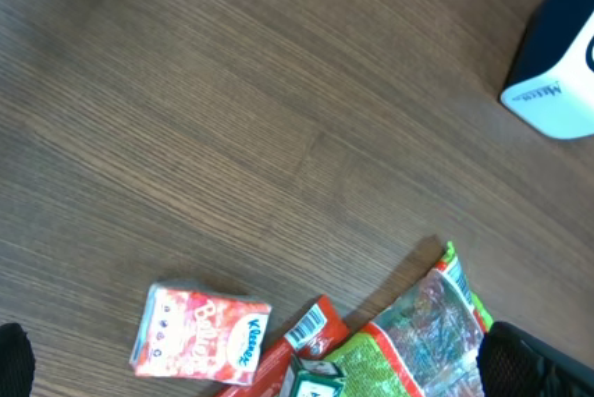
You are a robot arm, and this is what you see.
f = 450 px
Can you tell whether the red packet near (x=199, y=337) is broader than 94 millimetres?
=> No.
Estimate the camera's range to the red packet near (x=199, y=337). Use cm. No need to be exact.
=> Roughly 26 centimetres.
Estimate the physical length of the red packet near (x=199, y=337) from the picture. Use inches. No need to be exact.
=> Roughly 3 inches.
